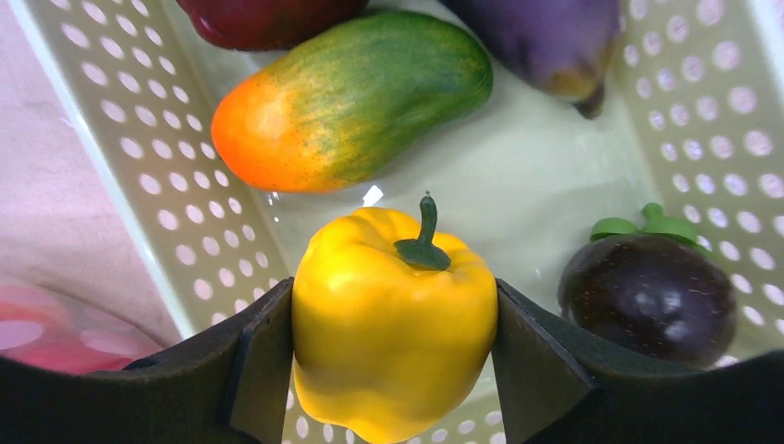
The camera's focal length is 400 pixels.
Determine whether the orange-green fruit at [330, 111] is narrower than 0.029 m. no
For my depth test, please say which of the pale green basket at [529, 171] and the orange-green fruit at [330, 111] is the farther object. the pale green basket
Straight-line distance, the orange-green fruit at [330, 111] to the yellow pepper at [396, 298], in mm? approximately 81 mm
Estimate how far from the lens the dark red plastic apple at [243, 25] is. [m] approximately 0.157 m
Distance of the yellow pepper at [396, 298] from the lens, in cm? approximately 11.1 cm
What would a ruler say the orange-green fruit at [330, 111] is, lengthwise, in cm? approximately 11.0 cm
